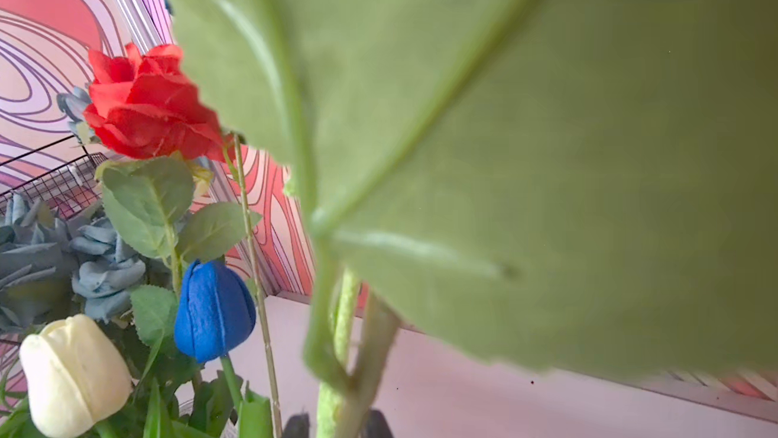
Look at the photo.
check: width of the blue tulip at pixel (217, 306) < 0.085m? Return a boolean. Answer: True
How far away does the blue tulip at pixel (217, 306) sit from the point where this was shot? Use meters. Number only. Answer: 0.190
